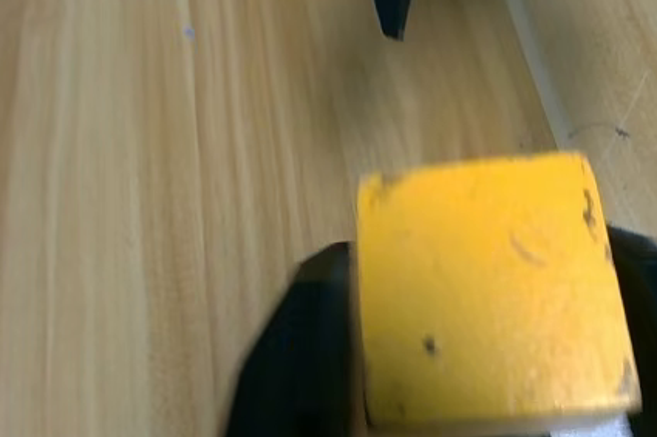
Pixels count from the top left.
is the yellow block over 8.9 cm wide No
I want to know how far the yellow block is from the camera. Answer in cm. Just the number. 9.8
